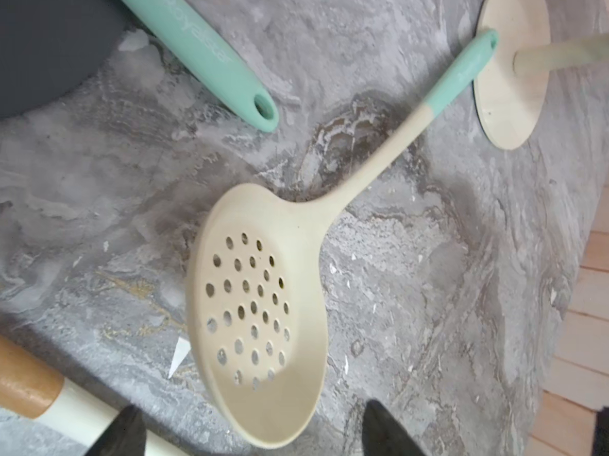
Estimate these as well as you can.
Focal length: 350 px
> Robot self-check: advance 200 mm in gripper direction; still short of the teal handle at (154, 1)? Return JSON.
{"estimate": false}
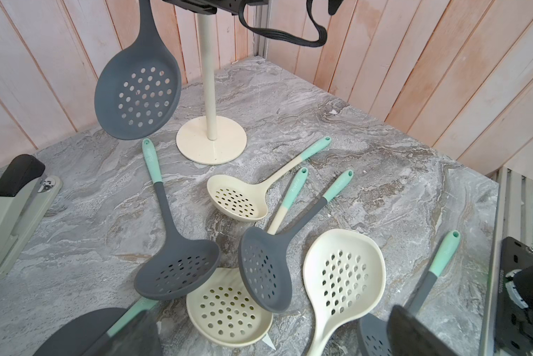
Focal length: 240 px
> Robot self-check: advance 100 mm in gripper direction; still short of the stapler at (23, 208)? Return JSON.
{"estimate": true}
